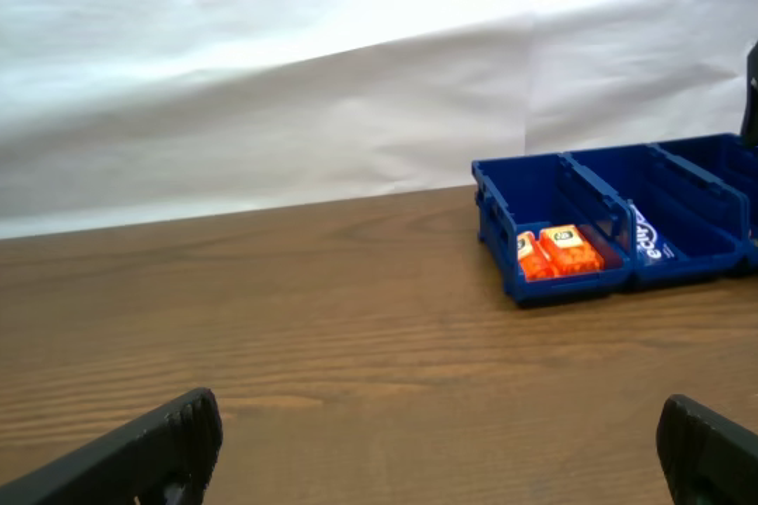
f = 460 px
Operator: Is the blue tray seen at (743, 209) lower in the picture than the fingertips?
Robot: No.
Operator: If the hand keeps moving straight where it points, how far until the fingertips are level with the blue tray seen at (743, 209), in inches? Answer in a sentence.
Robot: Along where the gripper points, the separation between its tips and the blue tray seen at (743, 209) is 11.8 in.
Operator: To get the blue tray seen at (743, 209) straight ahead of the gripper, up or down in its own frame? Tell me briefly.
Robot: It's down in the gripper's frame.
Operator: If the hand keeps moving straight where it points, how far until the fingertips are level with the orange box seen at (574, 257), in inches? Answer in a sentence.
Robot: Along where the gripper points, the separation between its tips and the orange box seen at (574, 257) is 11.5 in.
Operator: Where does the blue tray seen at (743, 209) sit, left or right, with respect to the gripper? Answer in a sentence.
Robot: To line up with the blue tray seen at (743, 209), the gripper must shift right.
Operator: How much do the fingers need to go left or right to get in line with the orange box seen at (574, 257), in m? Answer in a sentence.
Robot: To line the gripper up with the orange box seen at (574, 257), it needs to move 0.108 m right.
